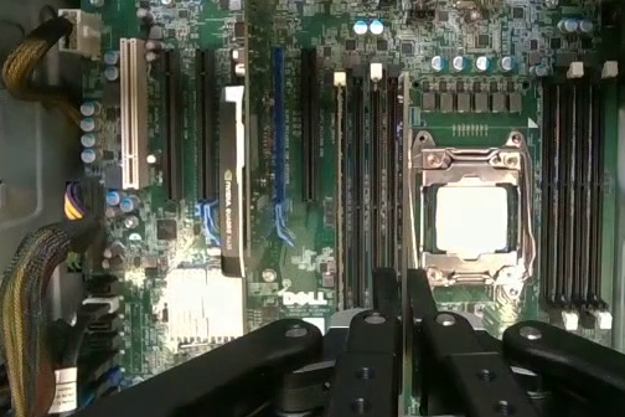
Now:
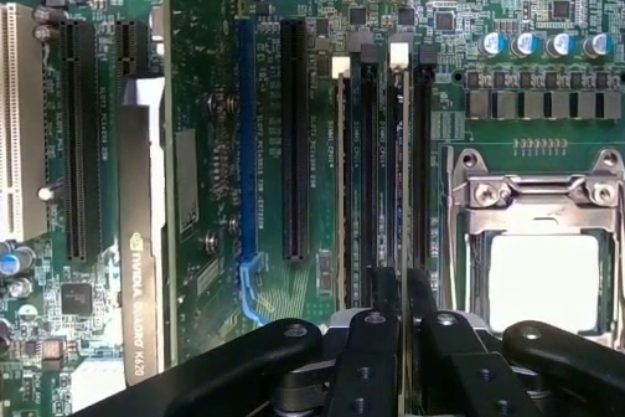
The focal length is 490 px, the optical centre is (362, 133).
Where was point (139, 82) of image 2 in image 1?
[227, 88]
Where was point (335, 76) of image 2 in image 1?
[336, 84]
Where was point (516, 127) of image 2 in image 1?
[454, 117]
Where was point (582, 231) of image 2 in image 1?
[496, 184]
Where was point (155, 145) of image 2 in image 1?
[239, 127]
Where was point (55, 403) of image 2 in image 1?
[152, 298]
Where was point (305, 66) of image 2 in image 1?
[316, 77]
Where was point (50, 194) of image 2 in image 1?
[154, 159]
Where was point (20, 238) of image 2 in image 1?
[136, 187]
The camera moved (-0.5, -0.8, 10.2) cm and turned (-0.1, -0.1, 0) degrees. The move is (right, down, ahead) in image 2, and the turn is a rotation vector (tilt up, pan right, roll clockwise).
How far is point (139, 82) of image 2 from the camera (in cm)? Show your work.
Same point in image 1: (227, 88)
Lens distortion: small
Corrected for the turn = (227, 88) rotated by (0.1, 0.1, 0) degrees = (228, 87)
Shift in x = 228 − 139 = 89 px
Pixels from centre = 228 − 362 = -134 px
Depth = (focal length × move right − pixels from centre × move ahead) / shift = (490 × (-0.5) − (-134) × 10.2) / 89 = (-245 − (-1366.8)) / 89 = 1121.8 / 89 = 12.6 cm
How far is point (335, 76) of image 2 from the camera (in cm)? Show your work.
Same point in image 1: (336, 84)
Lens distortion: small
Corrected for the turn = (336, 84) rotated by (0.1, 0.1, 0) degrees = (337, 83)
Shift in y = 83 − 76 = 7 px, too small to triangulate
Estimated depth ≈ 16.9 cm
